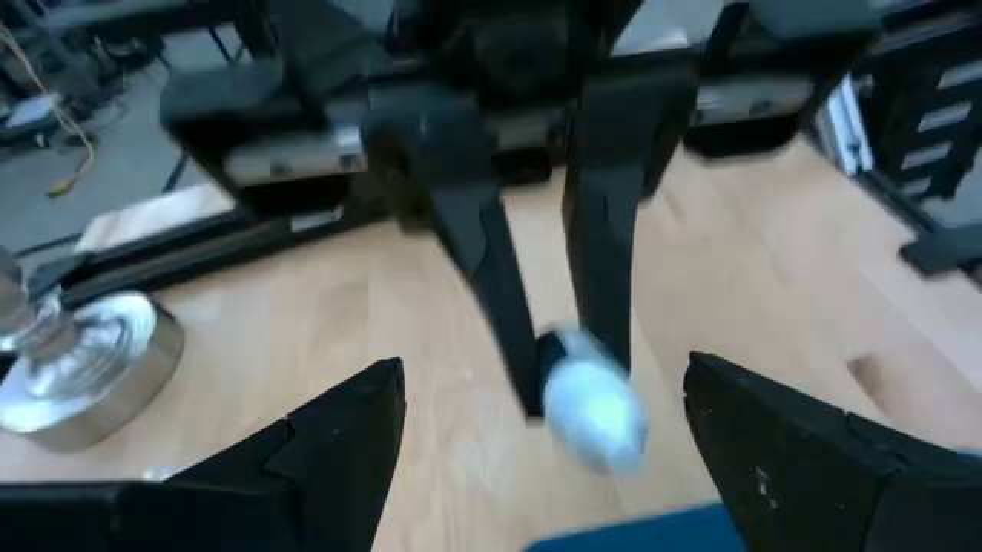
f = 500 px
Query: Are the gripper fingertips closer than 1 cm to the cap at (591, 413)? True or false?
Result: False
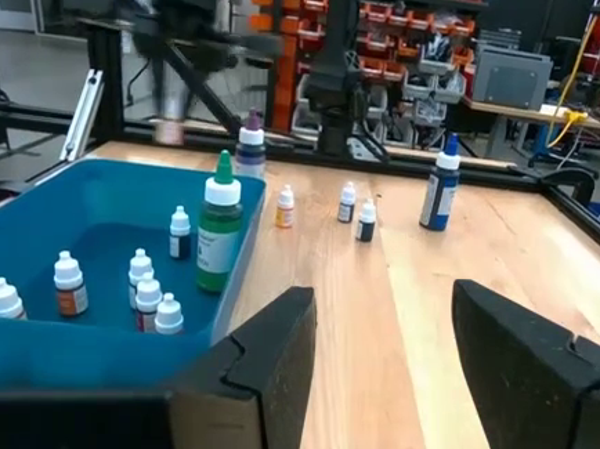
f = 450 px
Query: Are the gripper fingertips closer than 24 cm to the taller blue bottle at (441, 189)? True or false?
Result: False
